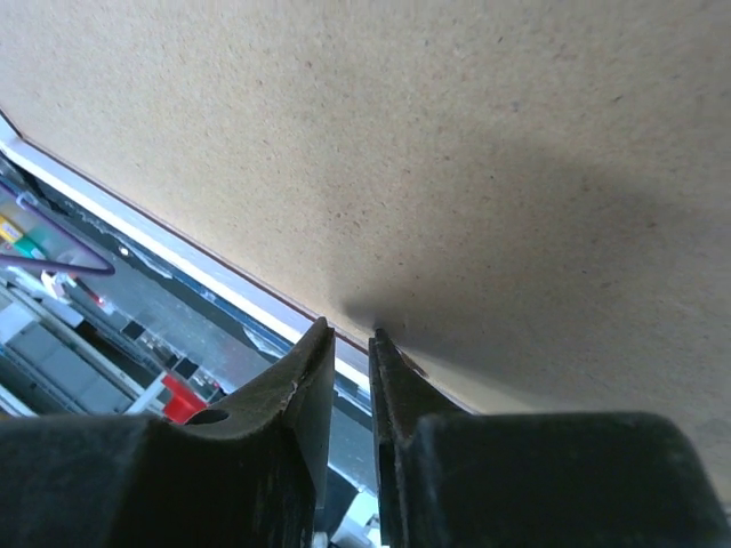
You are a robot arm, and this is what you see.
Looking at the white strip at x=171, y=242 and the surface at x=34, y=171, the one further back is the surface at x=34, y=171.
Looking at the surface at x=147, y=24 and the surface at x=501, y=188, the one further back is the surface at x=147, y=24.
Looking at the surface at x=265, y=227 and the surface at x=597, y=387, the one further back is the surface at x=265, y=227.
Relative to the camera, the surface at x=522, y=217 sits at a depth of 7.8 cm.
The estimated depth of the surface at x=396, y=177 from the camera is 8.9 cm.
